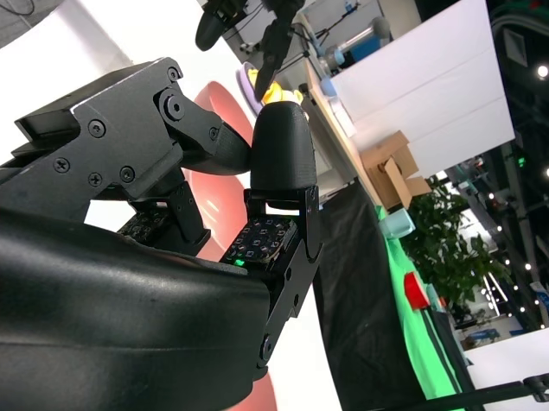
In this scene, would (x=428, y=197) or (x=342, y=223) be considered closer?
(x=342, y=223)

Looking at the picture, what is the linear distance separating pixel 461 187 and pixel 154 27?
162.27 inches

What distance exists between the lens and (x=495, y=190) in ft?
12.748

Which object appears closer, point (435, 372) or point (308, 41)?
point (435, 372)

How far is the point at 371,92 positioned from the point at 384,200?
620 millimetres

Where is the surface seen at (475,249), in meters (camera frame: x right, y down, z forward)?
(1.695, 0.377, 2.850)

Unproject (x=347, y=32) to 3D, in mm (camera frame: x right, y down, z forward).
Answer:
(660, -1577, 3090)

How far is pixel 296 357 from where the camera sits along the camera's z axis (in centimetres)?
44.2

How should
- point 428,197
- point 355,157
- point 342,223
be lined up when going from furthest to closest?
point 428,197 > point 355,157 > point 342,223

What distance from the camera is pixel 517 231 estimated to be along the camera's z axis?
12.840 ft

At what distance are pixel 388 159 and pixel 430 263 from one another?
1.538 metres

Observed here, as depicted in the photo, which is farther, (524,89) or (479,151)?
(524,89)

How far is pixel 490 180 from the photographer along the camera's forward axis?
3.860 meters

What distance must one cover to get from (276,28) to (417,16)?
3492 mm

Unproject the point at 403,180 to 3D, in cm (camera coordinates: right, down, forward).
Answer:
(73.9, -14.1, 195.4)

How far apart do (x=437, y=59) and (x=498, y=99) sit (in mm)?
488

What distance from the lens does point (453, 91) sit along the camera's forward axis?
1.909 m

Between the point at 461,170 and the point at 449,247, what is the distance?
4.224 feet

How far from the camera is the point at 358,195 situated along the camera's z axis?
41.75 inches

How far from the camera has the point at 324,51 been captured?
2152 millimetres

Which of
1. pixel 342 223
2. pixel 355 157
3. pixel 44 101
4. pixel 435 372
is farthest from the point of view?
pixel 355 157

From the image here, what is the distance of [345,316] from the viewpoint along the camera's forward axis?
83.1 cm

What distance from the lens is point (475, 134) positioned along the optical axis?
207.3 centimetres
